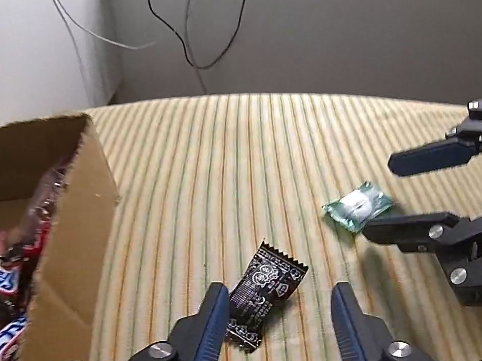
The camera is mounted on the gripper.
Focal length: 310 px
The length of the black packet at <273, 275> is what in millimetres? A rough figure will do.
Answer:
51
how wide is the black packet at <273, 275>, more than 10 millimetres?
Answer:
yes
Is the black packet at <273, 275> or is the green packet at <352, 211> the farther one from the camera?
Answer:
green packet
